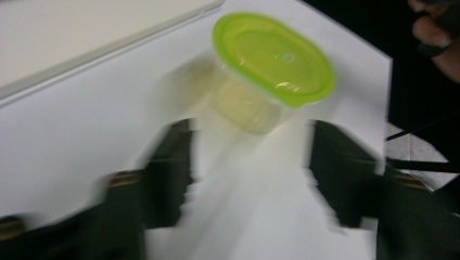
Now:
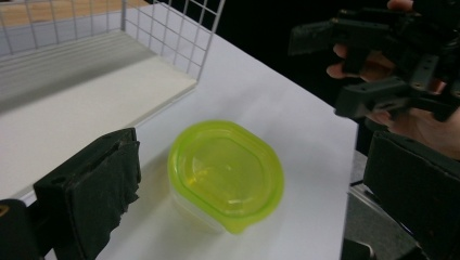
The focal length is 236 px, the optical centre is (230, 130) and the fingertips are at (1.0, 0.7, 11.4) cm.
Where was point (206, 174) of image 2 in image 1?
[255, 59]
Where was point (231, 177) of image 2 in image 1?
[280, 65]
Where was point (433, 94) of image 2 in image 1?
out of view
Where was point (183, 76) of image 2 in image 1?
out of view
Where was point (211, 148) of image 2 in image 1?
[255, 39]
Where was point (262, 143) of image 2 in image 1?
[307, 41]
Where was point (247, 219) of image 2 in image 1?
[304, 97]
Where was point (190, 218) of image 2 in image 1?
[230, 117]
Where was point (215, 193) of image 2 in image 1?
[266, 74]
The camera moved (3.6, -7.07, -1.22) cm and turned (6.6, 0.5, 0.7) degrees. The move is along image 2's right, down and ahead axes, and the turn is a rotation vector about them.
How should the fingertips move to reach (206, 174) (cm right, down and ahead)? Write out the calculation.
In image 1: (255, 59)
Lens distortion: small
Corrected for the turn = (255, 59) rotated by (-6.6, -0.5, -0.7) degrees = (252, 88)
Shift in y = 88 - 174 = -86 px
Pixels from centre = 88 - 130 = -42 px
Depth = (focal length × move down - pixels from centre × move ahead) / shift = (236 × (-7.07) - (-42) × (-1.22)) / (-86) = (-1668.52 - 51.24) / (-86) = -1719.76 / (-86) = 20.0 cm
Right of the camera = (x - centre x) × depth / focal length = (206 - 230) × 20.0 / 236 = -2.0 cm
Down from the camera = (y - centre y) × depth / focal length = (174 - 130) × 20.0 / 236 = 3.7 cm
Offset = (right, down, depth) - fingertips = (-2.0, 3.7, 20.0) - (1.0, 0.7, 11.4) = (-3.0, 3.0, 8.6) cm
Is that point where the fingertips would close? no
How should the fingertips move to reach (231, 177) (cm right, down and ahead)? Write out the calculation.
In image 1: (280, 65)
Lens distortion: small
Corrected for the turn = (280, 65) rotated by (-6.6, -0.5, -0.7) degrees = (276, 93)
Shift in y = 93 - 177 = -84 px
Pixels from centre = 93 - 130 = -37 px
Depth = (focal length × move down - pixels from centre × move ahead) / shift = (236 × (-7.07) - (-37) × (-1.22)) / (-84) = (-1668.52 - 45.14) / (-84) = -1713.66 / (-84) = 20.4 cm
Right of the camera = (x - centre x) × depth / focal length = (231 - 230) × 20.4 / 236 = 0.1 cm
Down from the camera = (y - centre y) × depth / focal length = (177 - 130) × 20.4 / 236 = 4.1 cm
Offset = (right, down, depth) - fingertips = (0.1, 4.1, 20.4) - (1.0, 0.7, 11.4) = (-0.9, 3.4, 9.0) cm
Is that point where the fingertips would close? no
